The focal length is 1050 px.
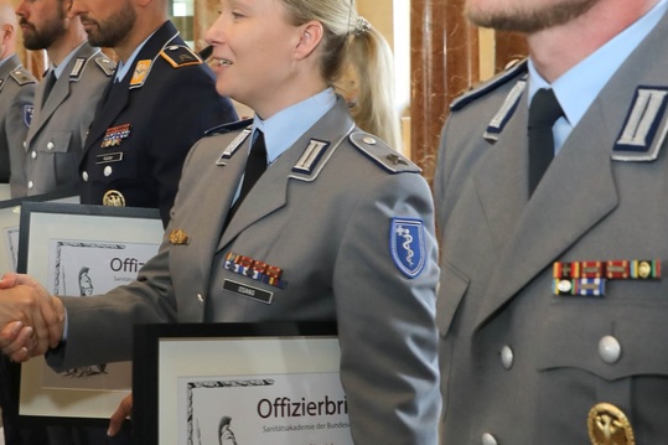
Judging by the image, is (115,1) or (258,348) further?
(115,1)

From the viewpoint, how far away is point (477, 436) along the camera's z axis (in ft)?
4.10

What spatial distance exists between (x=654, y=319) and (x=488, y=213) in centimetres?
26

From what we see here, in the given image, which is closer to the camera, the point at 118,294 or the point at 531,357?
the point at 531,357

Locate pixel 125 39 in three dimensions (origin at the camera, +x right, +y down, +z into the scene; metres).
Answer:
(-0.64, -0.57, 3.21)

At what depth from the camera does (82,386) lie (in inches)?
93.0

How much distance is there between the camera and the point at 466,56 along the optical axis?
608 centimetres

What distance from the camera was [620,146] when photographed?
1.15m

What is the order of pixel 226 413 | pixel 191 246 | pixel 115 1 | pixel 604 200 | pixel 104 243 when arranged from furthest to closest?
pixel 115 1
pixel 104 243
pixel 191 246
pixel 226 413
pixel 604 200

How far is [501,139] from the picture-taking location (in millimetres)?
1335

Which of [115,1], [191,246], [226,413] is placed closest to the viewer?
[226,413]

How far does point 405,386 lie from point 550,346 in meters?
0.54

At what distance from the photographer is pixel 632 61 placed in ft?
3.91

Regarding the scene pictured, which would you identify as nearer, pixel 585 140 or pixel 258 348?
pixel 585 140

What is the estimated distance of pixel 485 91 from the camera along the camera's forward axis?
1497mm

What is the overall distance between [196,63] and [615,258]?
6.86 feet

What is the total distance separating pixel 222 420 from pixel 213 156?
69cm

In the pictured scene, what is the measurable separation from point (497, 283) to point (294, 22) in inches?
37.2

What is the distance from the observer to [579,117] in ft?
4.05

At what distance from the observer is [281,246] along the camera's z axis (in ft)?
5.94

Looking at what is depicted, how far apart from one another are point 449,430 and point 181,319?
0.80 meters

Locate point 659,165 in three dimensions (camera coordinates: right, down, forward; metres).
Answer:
(0.33, -0.06, 1.13)

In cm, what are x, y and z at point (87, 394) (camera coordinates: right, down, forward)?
(-56, 39, 237)
